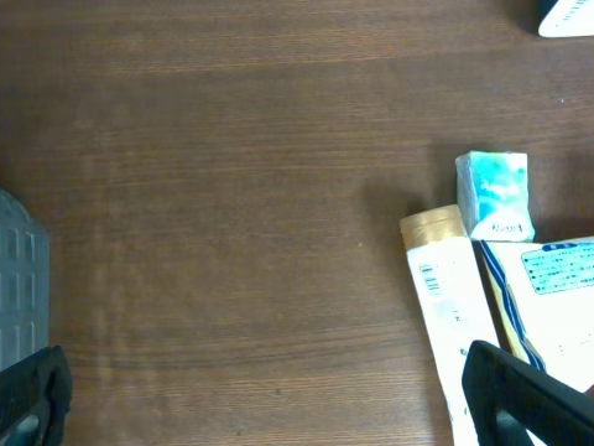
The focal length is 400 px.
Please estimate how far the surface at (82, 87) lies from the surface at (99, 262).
Roughly 169 millimeters
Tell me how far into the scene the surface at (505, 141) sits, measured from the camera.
Roughly 378 millimeters
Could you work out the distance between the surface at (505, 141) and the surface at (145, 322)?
Roughly 361 millimeters
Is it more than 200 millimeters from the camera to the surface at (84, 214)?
Yes
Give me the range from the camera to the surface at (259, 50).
Roughly 383 millimeters
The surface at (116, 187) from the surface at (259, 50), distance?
Roughly 187 millimeters
